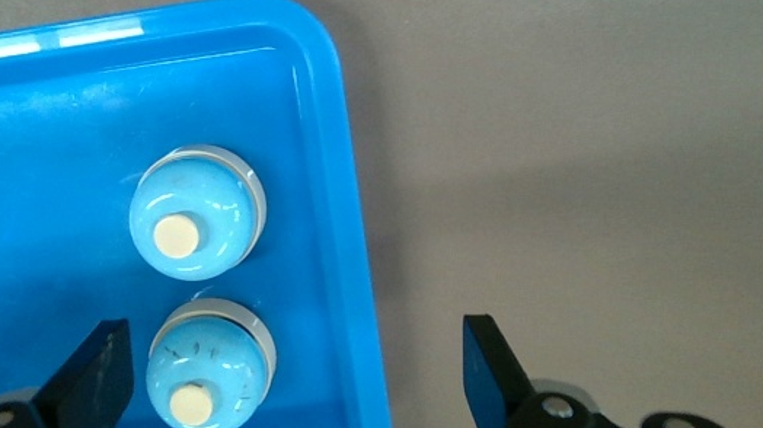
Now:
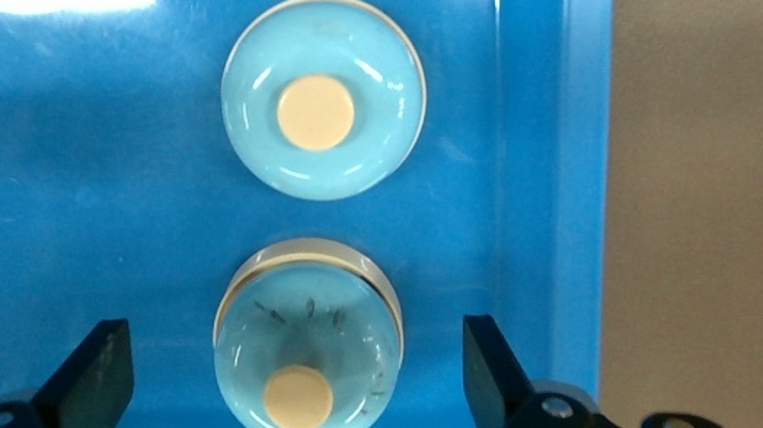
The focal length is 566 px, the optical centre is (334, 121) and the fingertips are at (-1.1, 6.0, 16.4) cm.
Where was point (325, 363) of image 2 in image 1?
[206, 381]
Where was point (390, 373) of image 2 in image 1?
[254, 384]
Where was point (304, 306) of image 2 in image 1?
[192, 347]
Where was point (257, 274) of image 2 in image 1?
[169, 326]
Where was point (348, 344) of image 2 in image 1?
[221, 368]
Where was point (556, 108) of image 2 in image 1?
[329, 218]
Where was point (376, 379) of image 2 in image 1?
[242, 389]
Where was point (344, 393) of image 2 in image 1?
[218, 400]
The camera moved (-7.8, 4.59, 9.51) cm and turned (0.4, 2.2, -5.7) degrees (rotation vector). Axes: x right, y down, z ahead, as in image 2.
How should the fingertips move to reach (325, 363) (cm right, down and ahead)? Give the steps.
Match in image 1: (206, 381)
Lens distortion: small
With the camera's turn undone = (206, 381) rotated by (-0.4, -2.2, 5.7) degrees = (157, 373)
Disparity in x = 157 − 325 = -168 px
Pixels from centre = 157 − 334 = -177 px
Depth = (focal length × move right − pixels from centre × move ahead) / disparity = (566 × (-7.8) − (-177) × 9.51) / (-168) = (-4414.8 − (-1683.27)) / (-168) = -2731.53 / (-168) = 16.3 cm
Right of the camera = (x − centre x) × depth / focal length = (325 − 334) × 16.3 / 566 = -0.3 cm
Down from the camera = (y − centre y) × depth / focal length = (363 − 121) × 16.3 / 566 = 7.0 cm
From the fingertips = (right, down, depth) − fingertips = (-0.3, 7.0, 16.3) − (-1.1, 6.0, 16.4) = (0.8, 1.0, -0.1) cm
Between the fingers? yes
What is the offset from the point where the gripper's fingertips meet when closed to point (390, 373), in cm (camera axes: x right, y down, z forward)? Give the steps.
Match in image 1: (254, 384)
Lens distortion: small
With the camera's turn undone = (254, 384) rotated by (-0.4, -2.2, 5.7) degrees = (205, 380)
Disparity in x = 205 − 390 = -185 px
Pixels from centre = 205 − 334 = -129 px
Depth = (focal length × move right − pixels from centre × move ahead) / disparity = (566 × (-7.8) − (-129) × 9.51) / (-185) = (-4414.8 − (-1226.79)) / (-185) = -3188.01 / (-185) = 17.2 cm
Right of the camera = (x − centre x) × depth / focal length = (390 − 334) × 17.2 / 566 = 1.7 cm
Down from the camera = (y − centre y) × depth / focal length = (373 − 121) × 17.2 / 566 = 7.7 cm
From the fingertips = (right, down, depth) − fingertips = (1.7, 7.7, 17.2) − (-1.1, 6.0, 16.4) = (2.8, 1.7, 0.8) cm
Between the fingers? no
